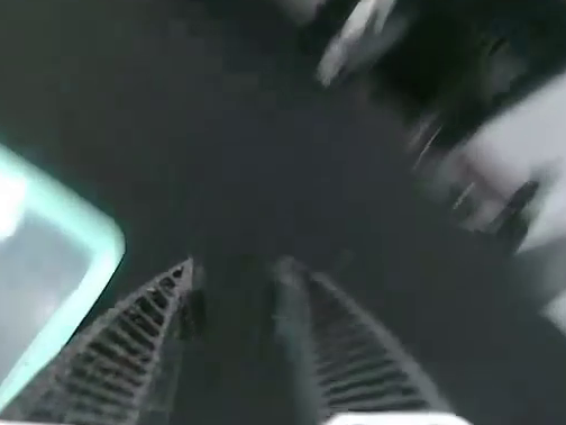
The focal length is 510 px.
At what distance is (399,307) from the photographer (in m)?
0.37

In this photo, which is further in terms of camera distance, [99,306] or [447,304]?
[447,304]

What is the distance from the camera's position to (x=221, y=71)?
1.248 ft

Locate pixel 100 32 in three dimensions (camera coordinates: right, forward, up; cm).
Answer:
(-12.7, 34.4, 12.5)

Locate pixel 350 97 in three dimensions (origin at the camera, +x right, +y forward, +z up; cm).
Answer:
(5.7, 43.3, 9.8)

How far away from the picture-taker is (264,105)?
0.39 meters

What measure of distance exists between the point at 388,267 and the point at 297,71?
0.17 meters

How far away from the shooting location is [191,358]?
11.41 inches

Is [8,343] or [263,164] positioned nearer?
[8,343]

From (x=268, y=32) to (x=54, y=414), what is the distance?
1.267 ft

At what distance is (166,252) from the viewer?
12.03 inches

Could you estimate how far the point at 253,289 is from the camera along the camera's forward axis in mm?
323

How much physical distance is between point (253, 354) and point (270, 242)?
0.242ft

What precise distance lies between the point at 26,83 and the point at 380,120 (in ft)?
0.90

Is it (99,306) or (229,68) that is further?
(229,68)

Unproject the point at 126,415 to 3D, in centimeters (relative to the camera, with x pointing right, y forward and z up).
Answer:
(-2.5, 8.2, -3.2)

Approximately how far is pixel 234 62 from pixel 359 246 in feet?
0.56

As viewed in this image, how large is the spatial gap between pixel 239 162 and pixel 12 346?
0.587 feet

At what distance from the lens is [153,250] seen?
30.2 cm

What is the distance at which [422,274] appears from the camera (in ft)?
1.28

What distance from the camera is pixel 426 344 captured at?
1.206 ft
